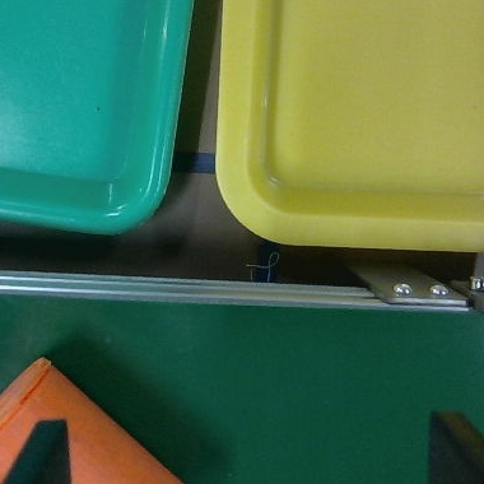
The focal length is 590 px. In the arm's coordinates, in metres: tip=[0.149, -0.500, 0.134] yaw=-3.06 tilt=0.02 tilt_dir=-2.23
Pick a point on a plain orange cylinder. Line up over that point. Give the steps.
Plain orange cylinder: at (120, 483)
Going straight down, the gripper lands at: (229, 348)
Offset right in the image ~ -0.040 m
Offset up in the image ~ -0.039 m
Image right, in the arm's axes = (cos(yaw), sin(yaw)) = (cos(-3.06), sin(-3.06)) = (-0.997, -0.082)
Image up, in the arm's axes = (-sin(yaw), cos(yaw)) = (0.082, -0.997)
Move = offset right * image right + offset up * image up = -0.040 * (-0.997, -0.082) + (-0.039) * (0.082, -0.997) = (0.037, 0.042) m
Goal = tip + move = (0.149, -0.500) + (0.037, 0.042) = (0.186, -0.458) m
Distance to move = sqrt(0.037**2 + 0.042**2) = 0.056 m
Lined up before the move (within 0.02 m)? 0.056 >= 0.02, so no
